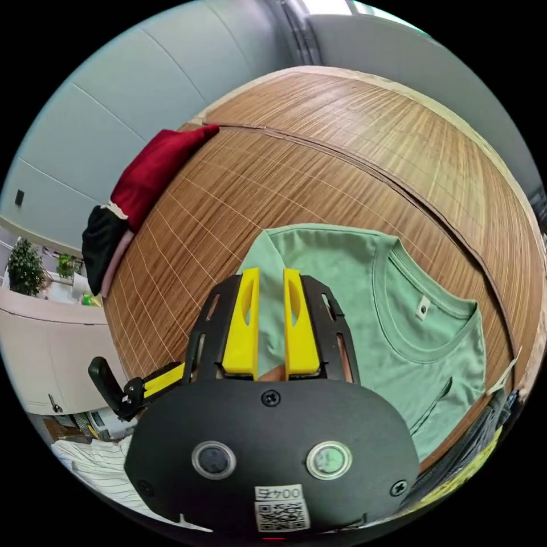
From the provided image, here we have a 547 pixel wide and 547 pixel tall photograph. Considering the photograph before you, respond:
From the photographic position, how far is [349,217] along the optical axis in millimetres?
237

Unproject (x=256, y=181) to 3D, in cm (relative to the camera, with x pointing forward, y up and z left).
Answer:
(30.0, 20.0, 4.1)

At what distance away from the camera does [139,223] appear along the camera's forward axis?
15.59 inches

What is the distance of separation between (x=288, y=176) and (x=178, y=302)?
0.347 meters

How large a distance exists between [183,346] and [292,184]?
391mm

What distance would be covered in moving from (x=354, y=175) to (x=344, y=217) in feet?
0.334

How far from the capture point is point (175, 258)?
1.066 ft

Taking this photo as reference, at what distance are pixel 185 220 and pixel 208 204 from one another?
0.073 m

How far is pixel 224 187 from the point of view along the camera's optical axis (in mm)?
322

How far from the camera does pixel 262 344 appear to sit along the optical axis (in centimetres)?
23.7

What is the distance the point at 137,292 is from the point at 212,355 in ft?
1.544

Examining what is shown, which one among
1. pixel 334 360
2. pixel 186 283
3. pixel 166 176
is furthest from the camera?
pixel 166 176

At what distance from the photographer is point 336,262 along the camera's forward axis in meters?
0.231

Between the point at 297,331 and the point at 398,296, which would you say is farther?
the point at 398,296

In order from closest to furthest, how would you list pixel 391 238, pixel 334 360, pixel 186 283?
pixel 334 360 < pixel 391 238 < pixel 186 283

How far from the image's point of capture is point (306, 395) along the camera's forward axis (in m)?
0.045

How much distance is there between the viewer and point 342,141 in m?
0.263

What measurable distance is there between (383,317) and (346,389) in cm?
21.2

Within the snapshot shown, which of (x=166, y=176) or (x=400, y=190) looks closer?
(x=400, y=190)

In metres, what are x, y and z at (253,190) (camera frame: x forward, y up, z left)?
(0.298, 0.177, 0.044)

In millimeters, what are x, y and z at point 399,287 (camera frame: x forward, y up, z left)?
(200, -17, -192)

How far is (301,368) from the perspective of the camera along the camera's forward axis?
2.32 inches
